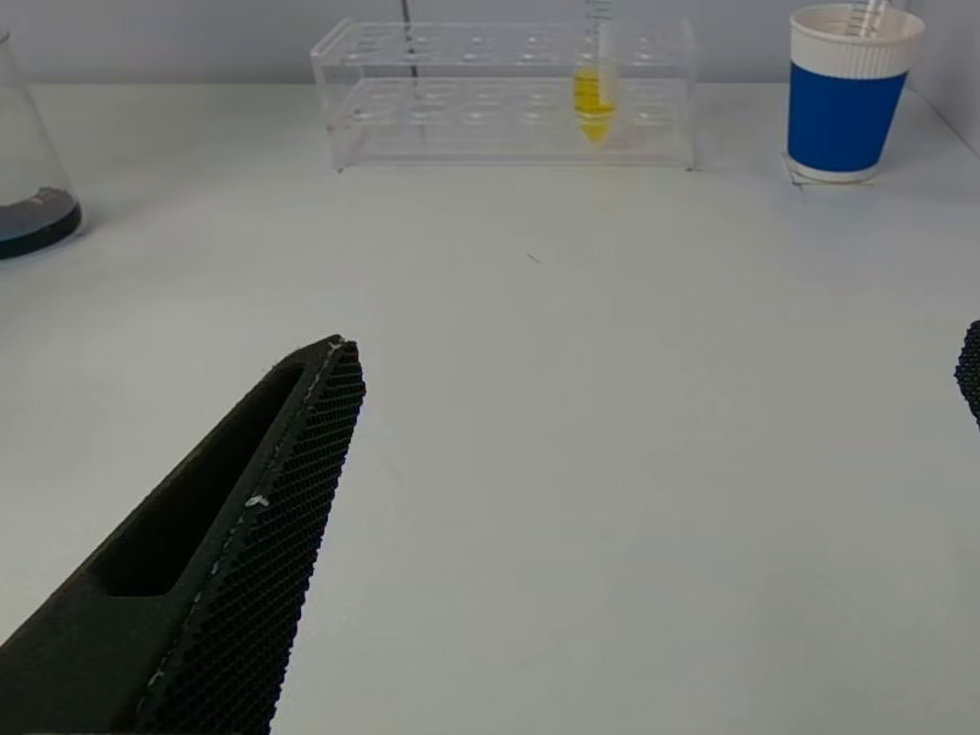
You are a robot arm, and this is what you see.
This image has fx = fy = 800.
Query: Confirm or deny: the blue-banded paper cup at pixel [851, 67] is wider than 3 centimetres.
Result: Yes.
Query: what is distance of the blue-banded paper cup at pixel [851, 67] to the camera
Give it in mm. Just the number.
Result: 449
